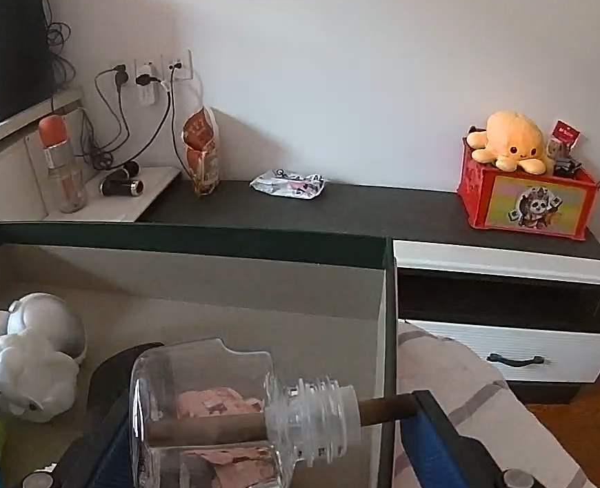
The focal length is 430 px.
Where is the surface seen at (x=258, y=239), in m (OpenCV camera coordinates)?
(-0.022, -0.002, 0.228)

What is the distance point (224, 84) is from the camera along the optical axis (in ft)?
3.53

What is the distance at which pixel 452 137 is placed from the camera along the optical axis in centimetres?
106.4

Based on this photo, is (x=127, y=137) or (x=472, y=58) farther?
(x=127, y=137)

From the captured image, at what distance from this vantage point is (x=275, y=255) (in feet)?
0.76

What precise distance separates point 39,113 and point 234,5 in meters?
0.58

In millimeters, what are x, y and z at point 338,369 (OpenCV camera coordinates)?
(20, 64, 212)

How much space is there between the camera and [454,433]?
0.290ft

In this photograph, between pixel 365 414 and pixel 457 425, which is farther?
pixel 457 425

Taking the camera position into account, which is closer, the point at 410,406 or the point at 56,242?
the point at 410,406

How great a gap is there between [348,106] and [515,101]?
1.479 feet

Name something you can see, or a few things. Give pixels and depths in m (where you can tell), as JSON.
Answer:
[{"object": "plush octopus", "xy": [513, 138], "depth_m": 0.849}, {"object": "clear glass bottle", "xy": [207, 437]}]

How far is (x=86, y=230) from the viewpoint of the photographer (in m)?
0.24

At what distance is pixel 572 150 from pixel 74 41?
1465mm

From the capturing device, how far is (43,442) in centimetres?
16.2

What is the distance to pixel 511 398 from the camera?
191mm

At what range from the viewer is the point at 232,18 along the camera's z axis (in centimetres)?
98.1
